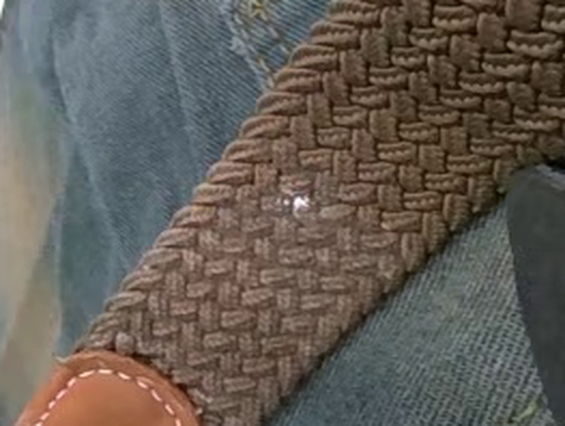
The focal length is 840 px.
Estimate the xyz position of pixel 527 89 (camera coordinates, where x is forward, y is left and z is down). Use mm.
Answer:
(98, -27, -14)

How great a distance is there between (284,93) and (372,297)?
0.030 meters

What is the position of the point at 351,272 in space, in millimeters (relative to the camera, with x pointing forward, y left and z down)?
(115, -9, 8)

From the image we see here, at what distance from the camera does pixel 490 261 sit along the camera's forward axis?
0.103 metres

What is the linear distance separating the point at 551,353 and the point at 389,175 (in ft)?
0.099

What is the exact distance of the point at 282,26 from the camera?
0.445 ft

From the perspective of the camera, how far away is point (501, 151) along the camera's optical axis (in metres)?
0.102

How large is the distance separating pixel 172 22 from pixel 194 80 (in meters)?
0.014

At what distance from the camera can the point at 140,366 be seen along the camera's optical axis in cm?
12.7

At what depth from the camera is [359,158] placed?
109 mm

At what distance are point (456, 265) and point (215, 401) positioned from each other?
0.143ft

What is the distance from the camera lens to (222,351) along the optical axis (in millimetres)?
124

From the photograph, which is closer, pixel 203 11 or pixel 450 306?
pixel 450 306

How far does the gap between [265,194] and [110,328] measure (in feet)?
0.108

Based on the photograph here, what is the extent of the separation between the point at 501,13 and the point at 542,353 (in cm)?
3.6

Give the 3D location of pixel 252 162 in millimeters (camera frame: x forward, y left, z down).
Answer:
(114, 4, -7)

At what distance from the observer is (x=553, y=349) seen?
0.091 meters

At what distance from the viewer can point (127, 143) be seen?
17.5cm

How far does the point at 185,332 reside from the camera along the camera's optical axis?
125 millimetres
